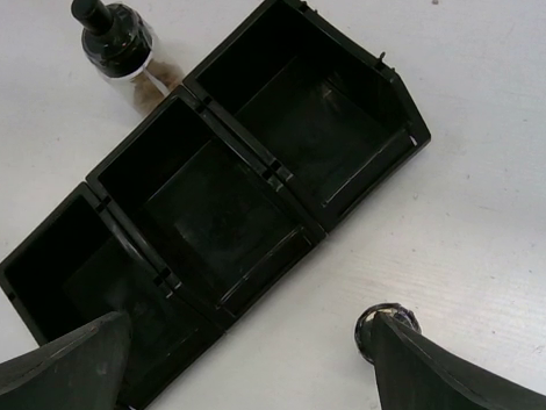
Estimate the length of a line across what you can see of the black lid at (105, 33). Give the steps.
Real span ≈ 5.5 cm
Opposite edges: (82, 46), (138, 15)
Span in the image = √((138 − 82)² + (46 − 15)²) = 64 px
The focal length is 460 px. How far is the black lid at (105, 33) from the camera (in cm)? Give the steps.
Depth = focal length × real span ÷ span in the image = 460 × 5.5 ÷ 64 = 39.5 cm
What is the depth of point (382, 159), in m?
0.377
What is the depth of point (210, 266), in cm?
43.9
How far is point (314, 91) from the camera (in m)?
0.447
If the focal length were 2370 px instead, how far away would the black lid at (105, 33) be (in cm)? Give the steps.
Depth = focal length × real span ÷ span in the image = 2370 × 5.5 ÷ 64 = 203.7 cm
